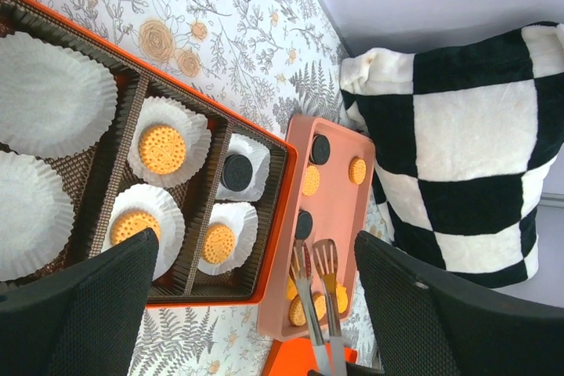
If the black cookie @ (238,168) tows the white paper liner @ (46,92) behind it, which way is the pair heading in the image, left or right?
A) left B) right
B)

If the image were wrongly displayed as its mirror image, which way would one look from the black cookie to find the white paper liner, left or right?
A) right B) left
A)

